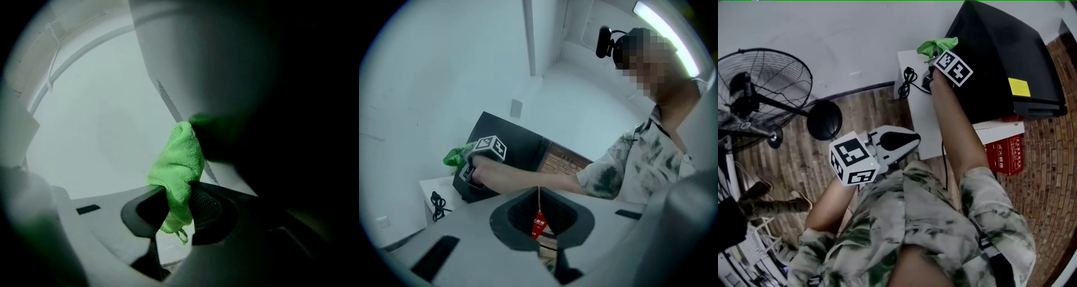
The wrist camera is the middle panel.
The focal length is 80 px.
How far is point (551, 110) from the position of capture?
113.9 centimetres

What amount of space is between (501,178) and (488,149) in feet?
0.304

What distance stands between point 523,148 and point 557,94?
1.221m

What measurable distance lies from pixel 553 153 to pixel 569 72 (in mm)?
1566

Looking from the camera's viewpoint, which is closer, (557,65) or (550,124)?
(550,124)

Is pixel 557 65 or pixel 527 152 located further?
pixel 557 65

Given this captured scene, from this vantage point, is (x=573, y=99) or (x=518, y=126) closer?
(x=518, y=126)

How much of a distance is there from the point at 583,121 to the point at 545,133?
22.67 inches

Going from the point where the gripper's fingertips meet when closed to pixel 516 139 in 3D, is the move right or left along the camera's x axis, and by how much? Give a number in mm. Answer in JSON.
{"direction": "left", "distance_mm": 95}

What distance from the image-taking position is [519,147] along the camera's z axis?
32.9 centimetres

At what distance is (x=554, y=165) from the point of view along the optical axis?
1.164 metres

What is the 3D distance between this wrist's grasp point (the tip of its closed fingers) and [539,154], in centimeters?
20.5

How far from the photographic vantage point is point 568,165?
1.162 m

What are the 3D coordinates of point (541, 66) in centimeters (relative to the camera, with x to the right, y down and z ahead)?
(5.0, -116.9, 101.6)

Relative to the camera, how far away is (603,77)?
127.0cm

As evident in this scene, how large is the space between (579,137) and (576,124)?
0.178 m

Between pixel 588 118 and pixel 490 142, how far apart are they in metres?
1.304

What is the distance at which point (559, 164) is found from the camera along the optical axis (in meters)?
1.168

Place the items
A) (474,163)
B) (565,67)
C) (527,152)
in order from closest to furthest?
(474,163) → (527,152) → (565,67)

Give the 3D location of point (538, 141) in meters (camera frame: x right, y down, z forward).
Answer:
(0.000, -0.010, 0.325)

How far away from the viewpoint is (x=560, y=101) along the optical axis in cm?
116.2

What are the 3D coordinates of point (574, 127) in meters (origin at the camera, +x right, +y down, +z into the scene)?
(0.499, -0.214, 1.097)

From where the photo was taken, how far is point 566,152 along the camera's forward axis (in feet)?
3.915

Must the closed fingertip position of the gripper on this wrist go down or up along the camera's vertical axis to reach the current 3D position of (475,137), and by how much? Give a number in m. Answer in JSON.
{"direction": "up", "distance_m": 0.086}

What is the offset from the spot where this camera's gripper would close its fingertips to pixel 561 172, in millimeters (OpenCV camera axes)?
(318, 356, 1038)

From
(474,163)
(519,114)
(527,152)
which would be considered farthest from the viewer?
(519,114)

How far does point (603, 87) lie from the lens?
4.024ft
